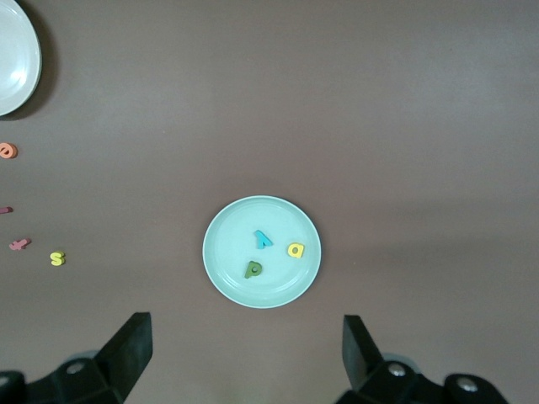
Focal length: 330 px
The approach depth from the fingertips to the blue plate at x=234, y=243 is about 15.6 in.
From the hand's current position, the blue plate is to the left.
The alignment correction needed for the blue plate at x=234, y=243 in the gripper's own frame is 1.9 in to the left and 2.2 in down.
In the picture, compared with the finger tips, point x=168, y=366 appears lower.
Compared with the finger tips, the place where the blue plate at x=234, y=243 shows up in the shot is higher.
